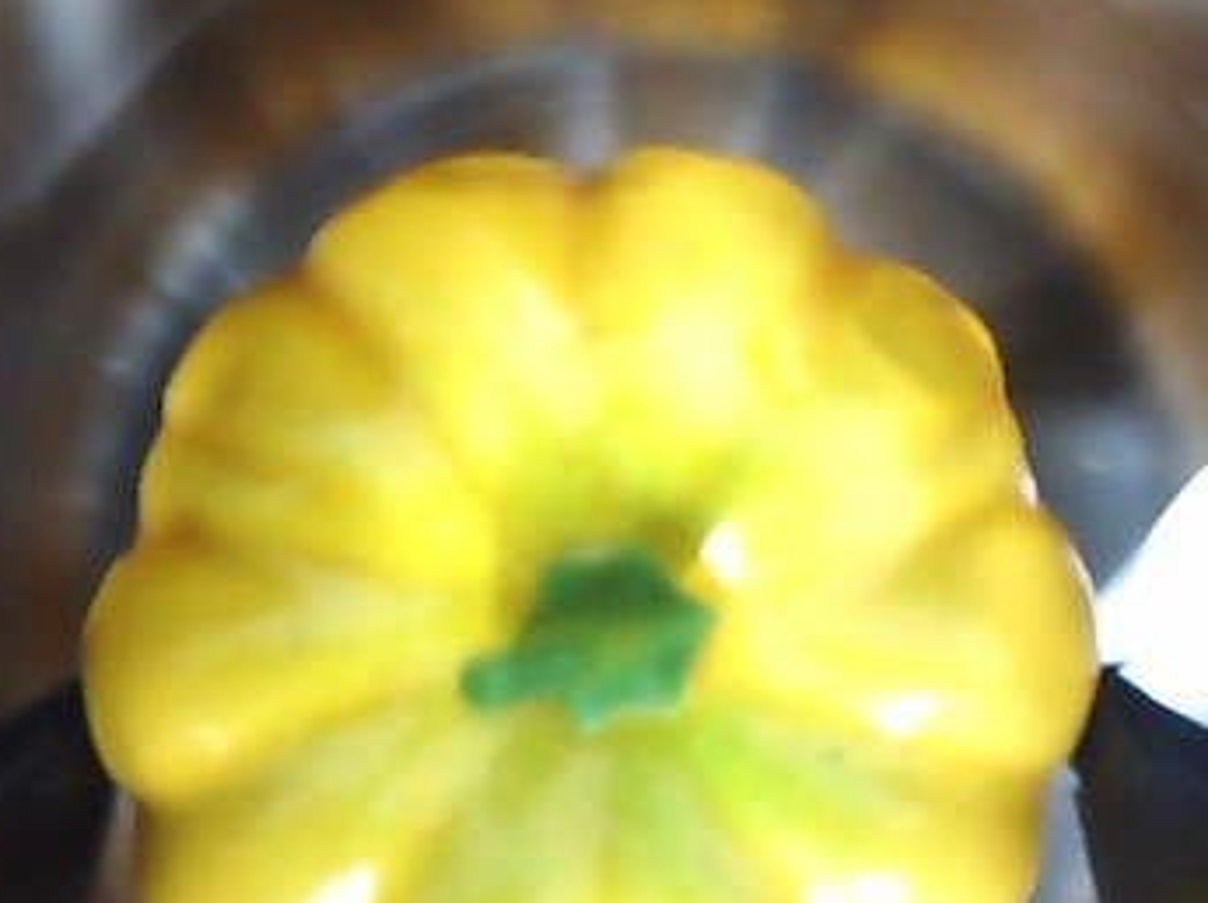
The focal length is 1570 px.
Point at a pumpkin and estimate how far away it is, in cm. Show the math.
Position in the image: (589, 642)
Edge pixels: (88, 657), (1090, 646)
Apparent size = √((1090 − 88)² + (657 − 646)²) = 1002 px
Actual size ≈ 6.5 cm
Depth = focal length × actual size ÷ apparent size = 1570 × 6.5 ÷ 1002 = 10.2 cm
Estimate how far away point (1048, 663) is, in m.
0.101
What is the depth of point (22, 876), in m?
0.105
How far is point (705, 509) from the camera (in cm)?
10.3
